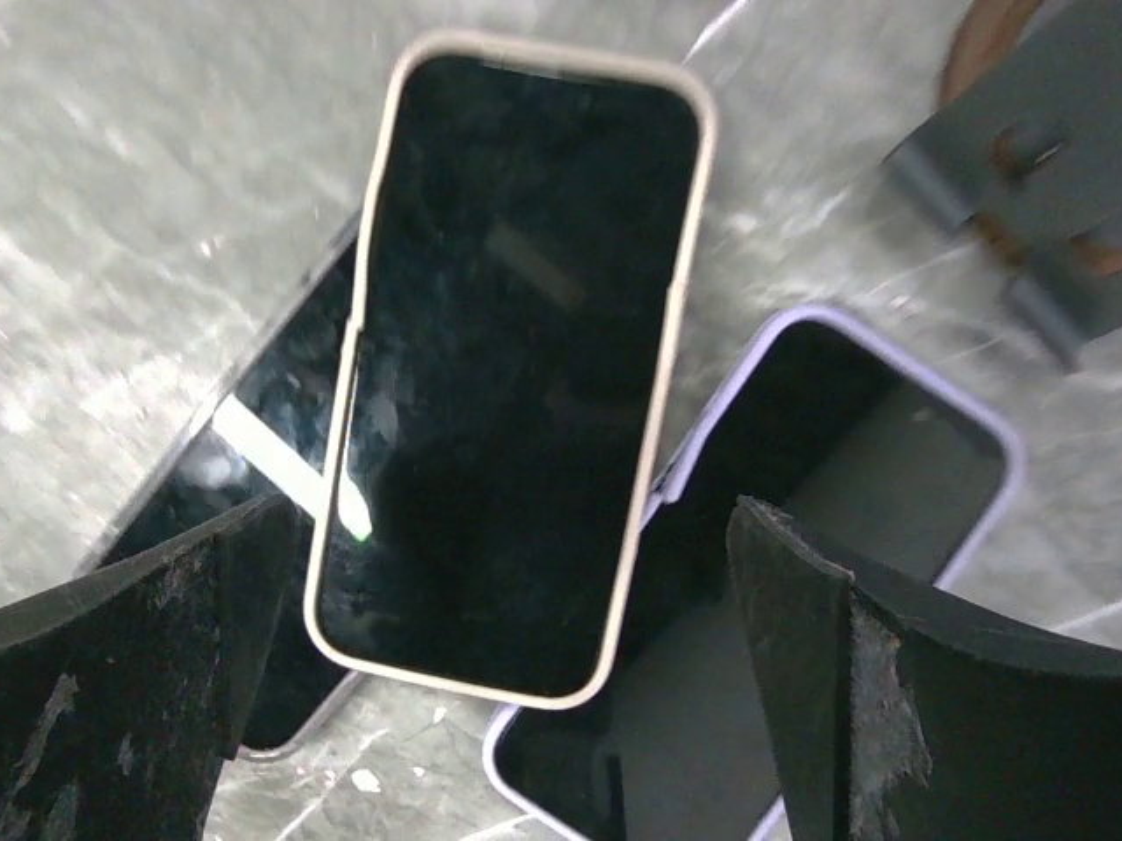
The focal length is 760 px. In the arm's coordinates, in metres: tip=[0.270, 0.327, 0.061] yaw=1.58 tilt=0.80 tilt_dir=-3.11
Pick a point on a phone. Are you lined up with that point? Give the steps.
Phone: pixel (544, 153)
Where the gripper would land if it went straight down: (519, 486)
Error right in the picture ~ 0.006 m
Error up in the picture ~ 0.077 m
Picture right, in the arm's axes = (cos(yaw), sin(yaw)) = (cos(1.58), sin(1.58)) = (-0.009, 1.000)
Picture up, in the arm's axes = (-sin(yaw), cos(yaw)) = (-1.000, -0.009)
Move = error right * picture right + error up * picture up = 0.006 * (-0.009, 1.000) + 0.077 * (-1.000, -0.009) = (-0.077, 0.005) m
New position = tip + move = (0.270, 0.327) + (-0.077, 0.005) = (0.193, 0.332) m
Length of the move = sqrt((-0.077)**2 + 0.005**2) = 0.077 m
Lined up (within 0.02 m)? 0.077 >= 0.02, so no
